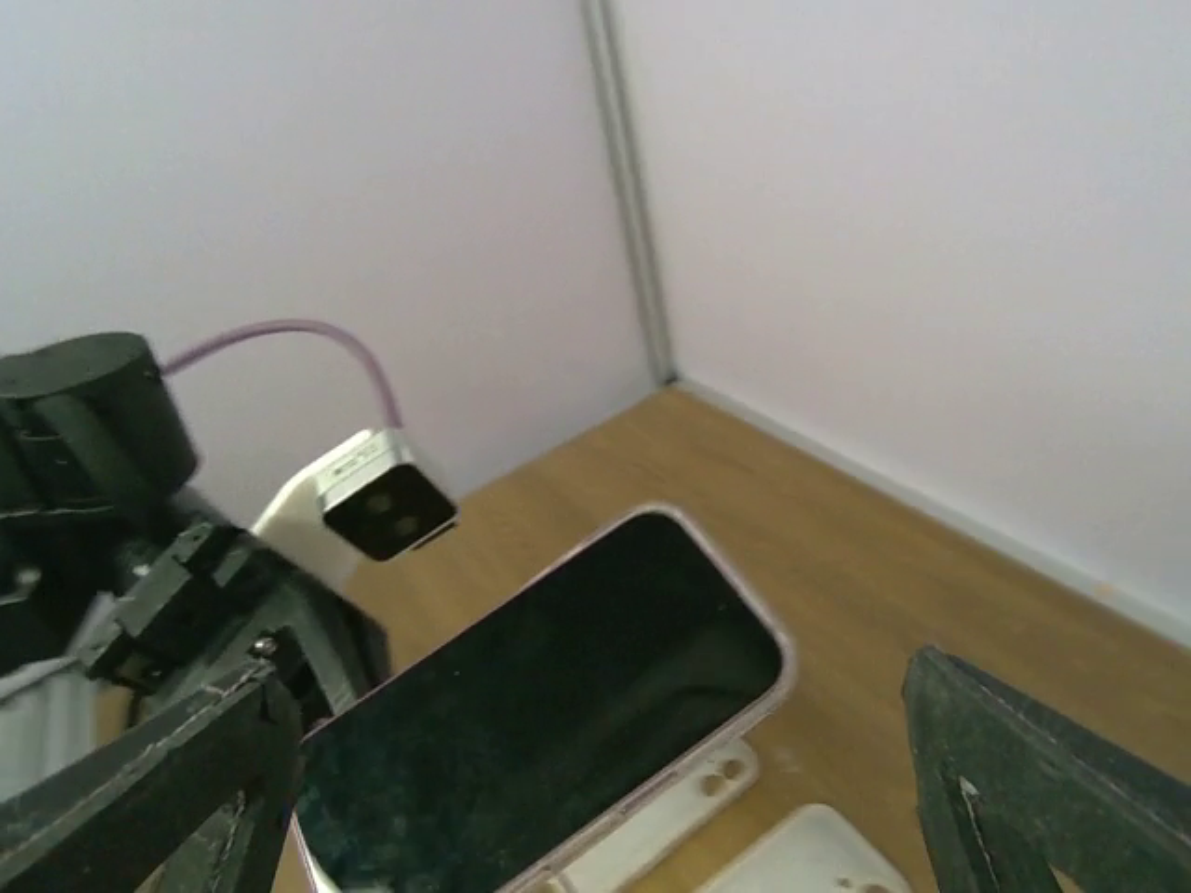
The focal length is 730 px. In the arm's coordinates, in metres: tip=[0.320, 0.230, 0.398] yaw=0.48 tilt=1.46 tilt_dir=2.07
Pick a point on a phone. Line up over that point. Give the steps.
Phone: at (542, 728)
Where the gripper would land: below the image
Offset right in the image ≈ -0.032 m
Offset up in the image ≈ 0.065 m
Image right, in the arm's axes = (cos(yaw), sin(yaw)) = (cos(0.48), sin(0.48)) = (0.887, 0.462)
Image up, in the arm's axes = (-sin(yaw), cos(yaw)) = (-0.462, 0.887)
Move = offset right * image right + offset up * image up = -0.032 * (0.887, 0.462) + 0.065 * (-0.462, 0.887) = (-0.058, 0.043) m
Goal = tip + move = (0.320, 0.230) + (-0.058, 0.043) = (0.262, 0.273) m
Length of the move = sqrt((-0.058)^2 + 0.043^2) = 0.072 m
Already lined up (within 0.02 m)? 0.072 >= 0.02, so no
